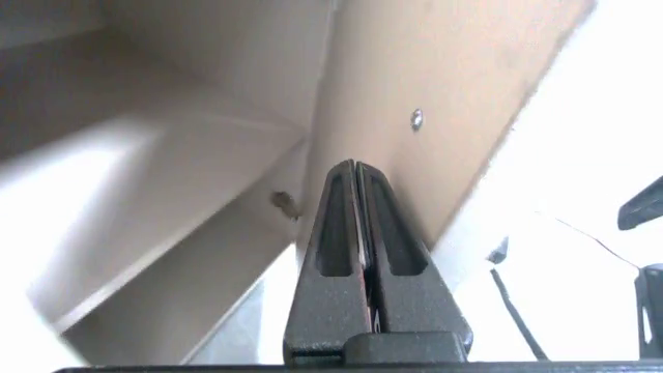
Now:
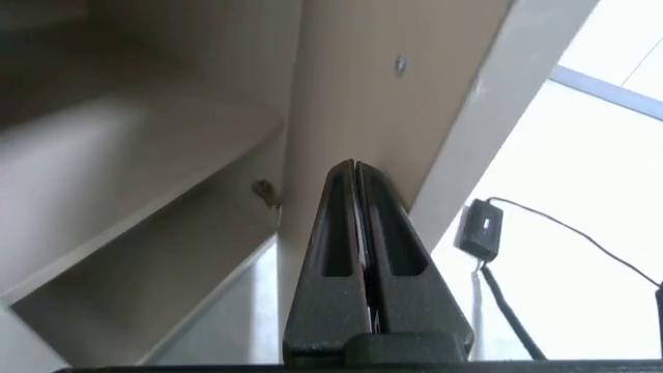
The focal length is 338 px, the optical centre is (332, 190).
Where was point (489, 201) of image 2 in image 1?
hidden
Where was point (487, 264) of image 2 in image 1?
[495, 266]
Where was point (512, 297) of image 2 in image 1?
[519, 299]
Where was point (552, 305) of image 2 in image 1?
[558, 305]
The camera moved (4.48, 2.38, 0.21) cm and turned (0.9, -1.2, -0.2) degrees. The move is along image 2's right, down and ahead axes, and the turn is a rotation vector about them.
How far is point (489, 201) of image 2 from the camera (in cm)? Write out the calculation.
Same point in image 1: hidden, so can't triangulate
Estimated depth ≈ 107.9 cm
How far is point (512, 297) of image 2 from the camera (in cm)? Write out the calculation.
Same point in image 1: (519, 299)
Lens distortion: small
With the camera's turn undone = (519, 299) rotated by (-0.9, 1.2, 0.2) degrees = (529, 307)
Parallax in x = 529 - 512 = 17 px
Pixels from centre = 529 - 332 = 197 px
Depth = (focal length × move right - pixels from centre × move ahead) / parallax = (338 × 4.48 - 197 × 0.21) / 17 = (1514.24 - 41.37) / 17 = 1472.87 / 17 = 86.6 cm
